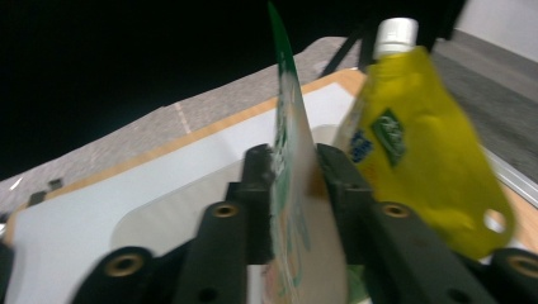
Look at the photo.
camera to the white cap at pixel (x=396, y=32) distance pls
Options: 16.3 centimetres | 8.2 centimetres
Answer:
16.3 centimetres
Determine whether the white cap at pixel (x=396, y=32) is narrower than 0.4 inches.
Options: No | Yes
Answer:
No
